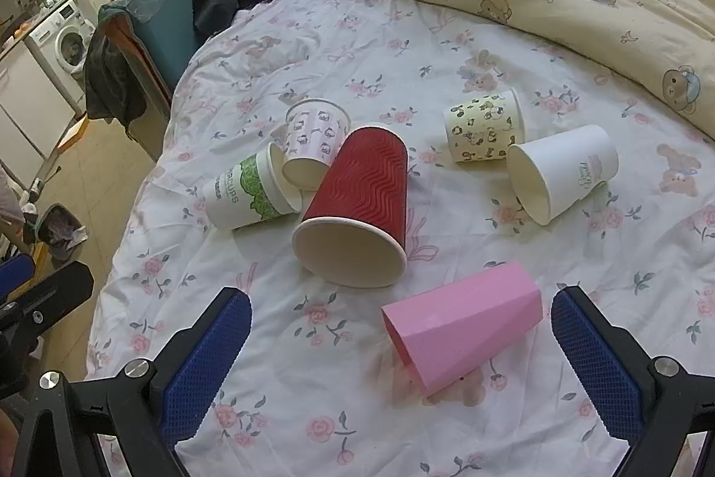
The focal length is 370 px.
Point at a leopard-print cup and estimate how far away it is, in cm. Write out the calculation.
Pixel: (484, 126)
Edges: (447, 139), (522, 121)
Apparent size = √((522 - 447)² + (139 - 121)²) = 77 px
True size ≈ 7.0 cm
Depth = focal length × true size / apparent size = 370 × 7.0 / 77 = 33.6 cm
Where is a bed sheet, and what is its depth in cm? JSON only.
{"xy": [682, 266], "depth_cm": 23.0}
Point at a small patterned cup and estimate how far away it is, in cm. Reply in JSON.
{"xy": [312, 142], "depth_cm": 33.2}
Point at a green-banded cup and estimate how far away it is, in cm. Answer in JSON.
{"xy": [249, 185], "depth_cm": 30.4}
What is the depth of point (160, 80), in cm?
52.2
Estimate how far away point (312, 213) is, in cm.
25.1
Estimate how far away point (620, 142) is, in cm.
31.8
